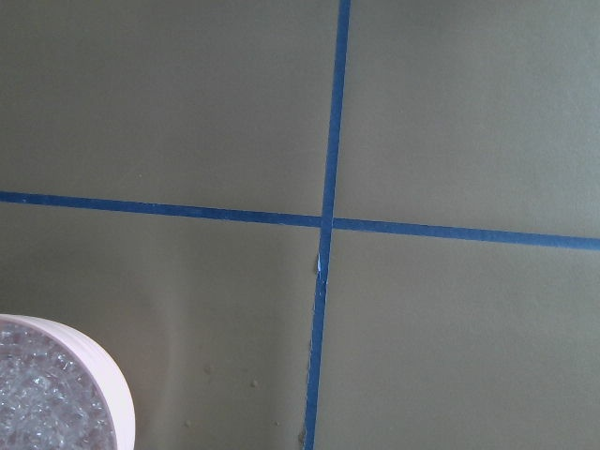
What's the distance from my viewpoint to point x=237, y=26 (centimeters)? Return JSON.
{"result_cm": 41}

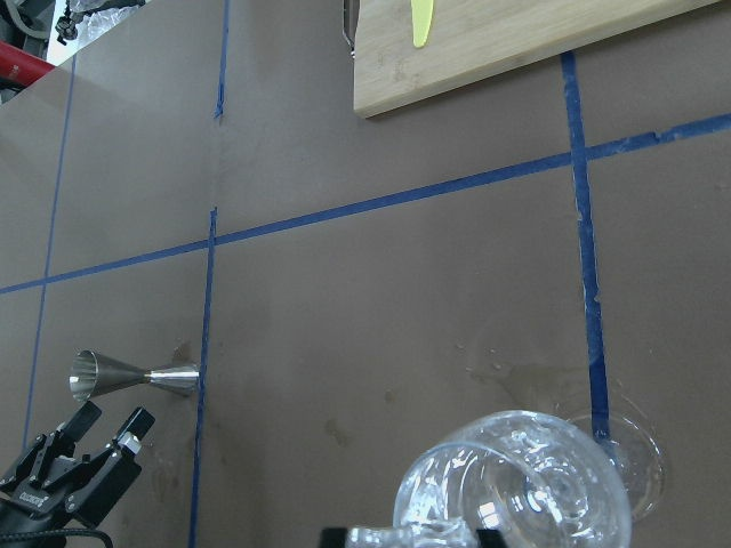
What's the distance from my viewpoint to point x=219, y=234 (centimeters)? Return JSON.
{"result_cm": 60}

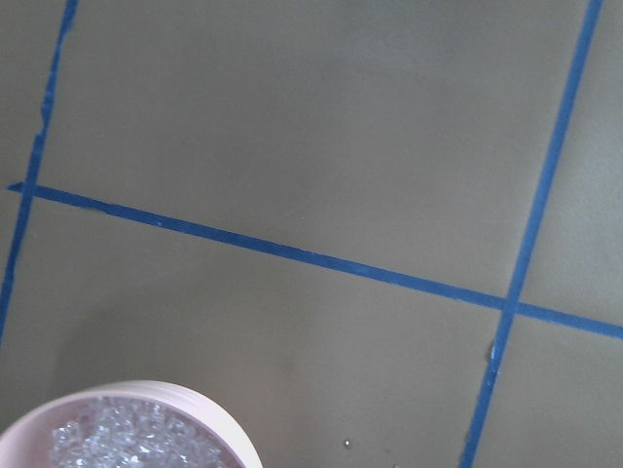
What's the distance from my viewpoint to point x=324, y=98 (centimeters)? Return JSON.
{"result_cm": 36}

